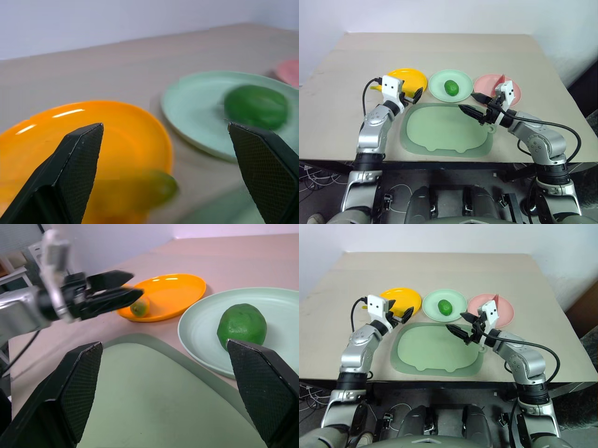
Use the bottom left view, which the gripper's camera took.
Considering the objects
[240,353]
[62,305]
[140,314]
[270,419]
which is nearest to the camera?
[270,419]

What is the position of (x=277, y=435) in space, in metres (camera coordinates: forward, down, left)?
(0.063, 0.035, -0.046)

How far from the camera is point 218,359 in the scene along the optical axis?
0.231 m

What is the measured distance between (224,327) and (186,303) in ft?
0.530

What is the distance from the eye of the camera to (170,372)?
9.45 inches

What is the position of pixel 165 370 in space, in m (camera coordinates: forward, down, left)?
(0.246, 0.046, -0.024)

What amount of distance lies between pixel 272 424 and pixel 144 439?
146 mm

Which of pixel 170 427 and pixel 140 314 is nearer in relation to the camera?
pixel 170 427

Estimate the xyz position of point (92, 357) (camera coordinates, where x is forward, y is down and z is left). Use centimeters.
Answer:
(8.7, 1.0, 2.5)

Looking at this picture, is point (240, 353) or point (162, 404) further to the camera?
point (162, 404)

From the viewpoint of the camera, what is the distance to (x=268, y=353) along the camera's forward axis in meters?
0.074

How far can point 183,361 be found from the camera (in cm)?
24.8

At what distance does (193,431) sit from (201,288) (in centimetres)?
28.8

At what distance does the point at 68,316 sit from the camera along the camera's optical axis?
0.250 m

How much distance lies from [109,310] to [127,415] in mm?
137

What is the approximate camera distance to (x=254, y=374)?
0.251ft

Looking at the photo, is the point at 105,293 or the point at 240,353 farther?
the point at 105,293

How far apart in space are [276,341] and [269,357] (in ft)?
0.656

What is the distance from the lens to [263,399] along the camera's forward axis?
7.1 centimetres

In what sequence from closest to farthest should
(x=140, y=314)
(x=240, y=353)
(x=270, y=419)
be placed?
1. (x=270, y=419)
2. (x=240, y=353)
3. (x=140, y=314)

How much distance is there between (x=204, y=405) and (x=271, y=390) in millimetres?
137

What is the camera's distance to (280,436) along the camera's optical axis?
0.063 metres

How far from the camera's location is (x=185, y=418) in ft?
0.615
